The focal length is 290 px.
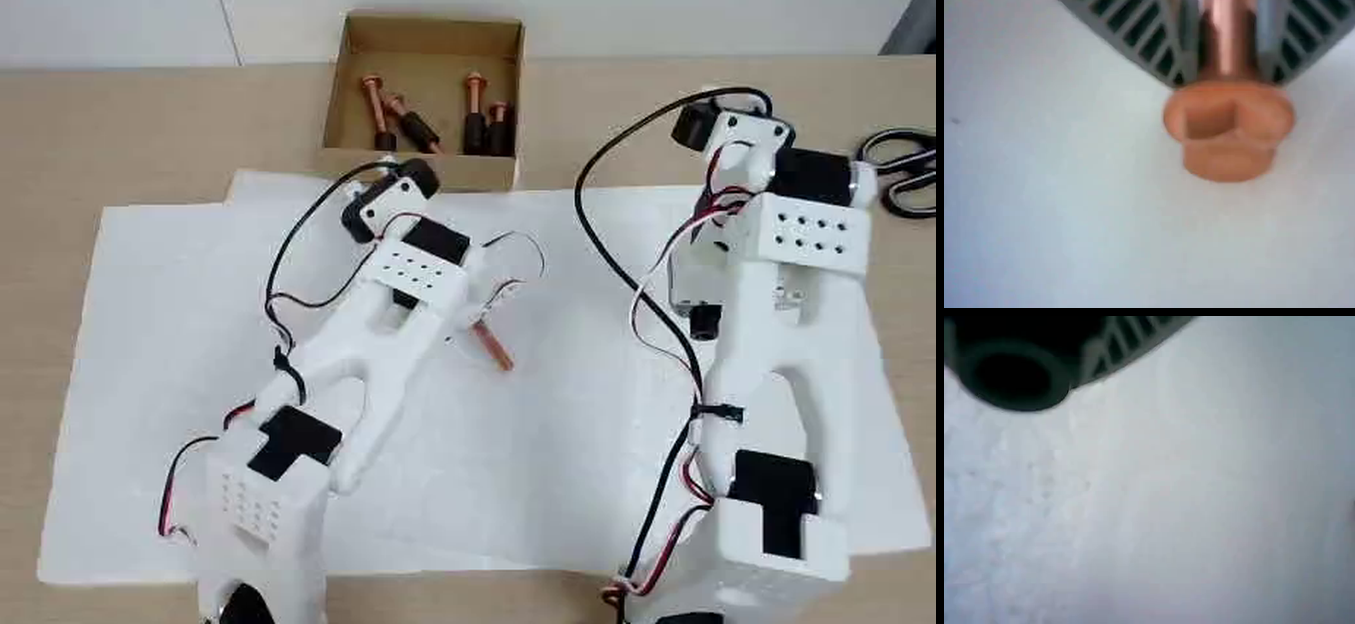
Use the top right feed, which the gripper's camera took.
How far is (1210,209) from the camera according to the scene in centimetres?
15.3

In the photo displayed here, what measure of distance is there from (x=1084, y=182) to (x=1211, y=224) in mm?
70

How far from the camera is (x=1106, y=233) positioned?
0.149m

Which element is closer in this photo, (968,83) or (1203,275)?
(968,83)

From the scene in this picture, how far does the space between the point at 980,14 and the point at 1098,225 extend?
0.102 meters

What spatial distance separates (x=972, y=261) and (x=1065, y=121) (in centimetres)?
8.3

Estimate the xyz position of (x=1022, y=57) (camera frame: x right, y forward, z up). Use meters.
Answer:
(-0.050, 0.116, 0.038)

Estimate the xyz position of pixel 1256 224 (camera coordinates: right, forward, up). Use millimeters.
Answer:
(59, 162, -39)

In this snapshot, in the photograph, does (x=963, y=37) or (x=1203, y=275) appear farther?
(x=1203, y=275)

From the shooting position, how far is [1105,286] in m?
0.159

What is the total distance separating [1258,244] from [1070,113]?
123 mm

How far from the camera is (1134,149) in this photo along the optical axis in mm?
136

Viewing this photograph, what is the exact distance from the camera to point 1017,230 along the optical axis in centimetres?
14.1

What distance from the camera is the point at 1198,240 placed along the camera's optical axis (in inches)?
6.25

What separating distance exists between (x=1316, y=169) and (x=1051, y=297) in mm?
155

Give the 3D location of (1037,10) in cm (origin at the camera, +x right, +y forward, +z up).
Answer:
(-4.2, 11.1, 5.4)

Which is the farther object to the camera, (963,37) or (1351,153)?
(1351,153)

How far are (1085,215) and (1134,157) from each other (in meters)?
0.038

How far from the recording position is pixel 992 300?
0.493 ft

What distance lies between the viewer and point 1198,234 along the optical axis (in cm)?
15.7

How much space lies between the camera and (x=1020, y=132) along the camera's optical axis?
126 millimetres
